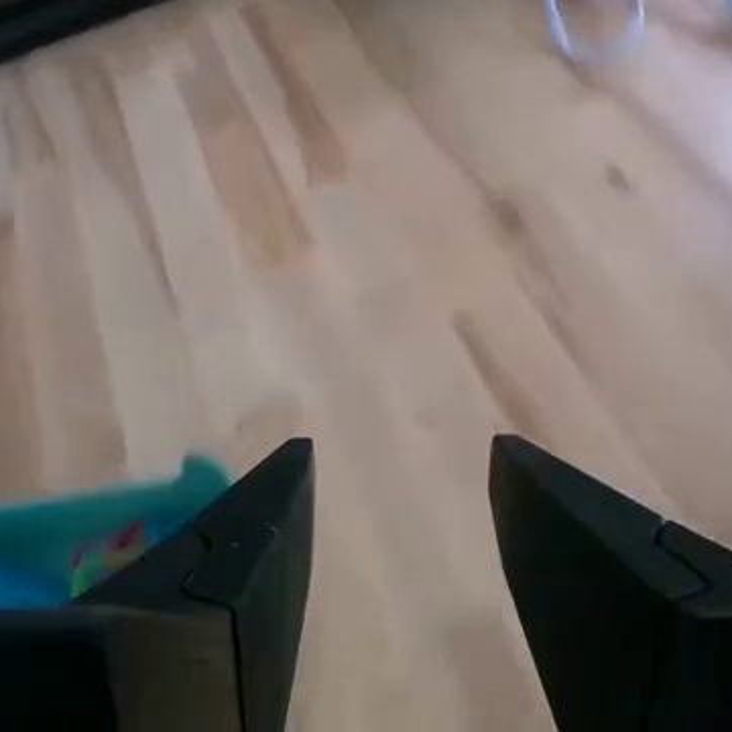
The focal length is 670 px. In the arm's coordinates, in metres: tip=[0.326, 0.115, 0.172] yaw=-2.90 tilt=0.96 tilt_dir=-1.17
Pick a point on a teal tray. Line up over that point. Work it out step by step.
Teal tray: pixel (41, 550)
Going straight down, the gripper lands at: (484, 661)
Gap right in the image ≈ -0.184 m
Gap up in the image ≈ 0.045 m
Image right, in the arm's axes = (cos(yaw), sin(yaw)) = (cos(-2.90), sin(-2.90)) = (-0.971, -0.239)
Image up, in the arm's axes = (-sin(yaw), cos(yaw)) = (0.239, -0.971)
Move = gap right · image right + gap up · image up = -0.184 · (-0.971, -0.239) + 0.045 · (0.239, -0.971) = (0.189, 0.000) m
Target = tip + move = (0.326, 0.115) + (0.189, 0.000) = (0.515, 0.115) m
Length of the move = √(0.189² + 0.000²) = 0.189 m
Lined up before the move (within 0.02 m)? 0.189 ≥ 0.02, so no
